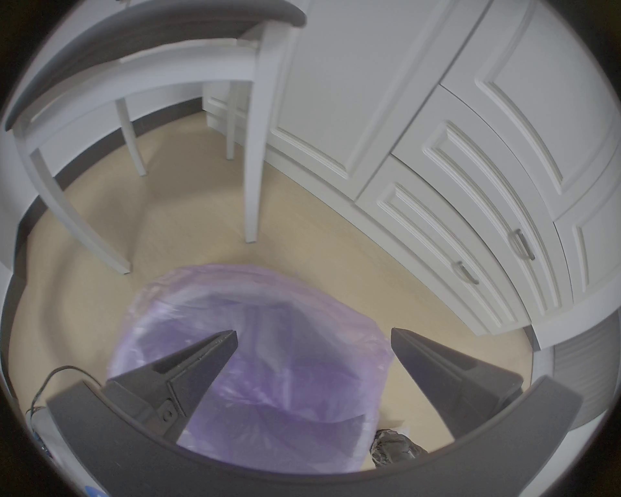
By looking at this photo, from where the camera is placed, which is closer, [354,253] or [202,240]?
[202,240]

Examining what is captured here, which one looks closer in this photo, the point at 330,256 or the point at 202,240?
the point at 202,240

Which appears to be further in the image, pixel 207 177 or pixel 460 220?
pixel 207 177

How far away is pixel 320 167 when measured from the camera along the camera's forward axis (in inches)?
18.49

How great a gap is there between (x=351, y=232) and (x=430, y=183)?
0.912 feet

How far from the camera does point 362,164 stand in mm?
393

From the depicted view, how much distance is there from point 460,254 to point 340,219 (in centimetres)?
38.1

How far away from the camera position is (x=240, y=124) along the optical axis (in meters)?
0.511

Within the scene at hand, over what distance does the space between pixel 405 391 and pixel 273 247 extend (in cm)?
53.5

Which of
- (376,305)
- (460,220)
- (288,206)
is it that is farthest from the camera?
(288,206)

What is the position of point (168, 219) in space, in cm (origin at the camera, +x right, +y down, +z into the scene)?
(-38.9, -8.0, 36.9)

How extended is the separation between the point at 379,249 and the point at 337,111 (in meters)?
0.428

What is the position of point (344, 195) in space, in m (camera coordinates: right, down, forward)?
(0.103, -0.164, 0.500)

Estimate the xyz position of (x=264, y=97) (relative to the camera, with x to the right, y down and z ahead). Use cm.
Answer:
(-5.3, -17.3, 14.6)

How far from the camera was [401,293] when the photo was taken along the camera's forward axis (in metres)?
0.483

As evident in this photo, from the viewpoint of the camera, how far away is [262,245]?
0.422 metres

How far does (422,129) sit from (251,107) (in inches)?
12.82

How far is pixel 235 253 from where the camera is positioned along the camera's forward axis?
38.8 cm

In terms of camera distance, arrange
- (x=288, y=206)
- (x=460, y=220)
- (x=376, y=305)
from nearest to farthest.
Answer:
(x=460, y=220) < (x=376, y=305) < (x=288, y=206)

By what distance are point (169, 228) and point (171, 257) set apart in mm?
88

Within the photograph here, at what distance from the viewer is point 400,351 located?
0.260 ft

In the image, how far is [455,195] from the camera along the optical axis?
0.297m

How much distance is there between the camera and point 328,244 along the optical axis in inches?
19.25
